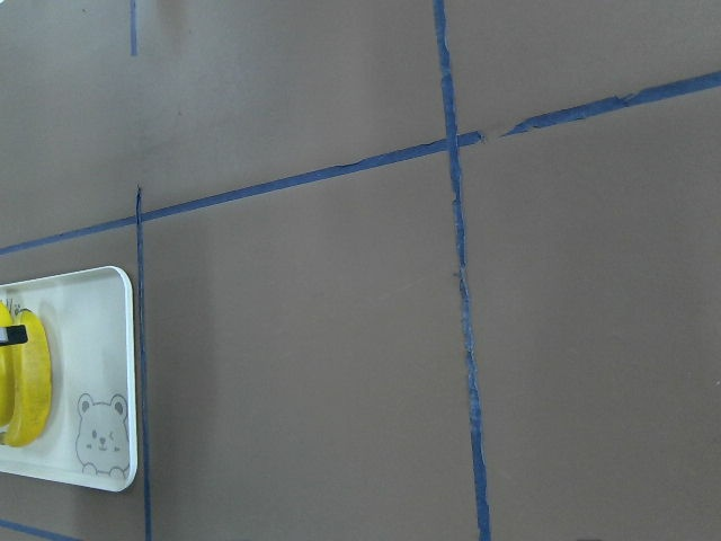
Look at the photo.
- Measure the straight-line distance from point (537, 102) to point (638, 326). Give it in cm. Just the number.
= 18.1
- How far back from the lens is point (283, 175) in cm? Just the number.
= 52.0
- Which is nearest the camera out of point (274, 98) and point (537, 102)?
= point (537, 102)
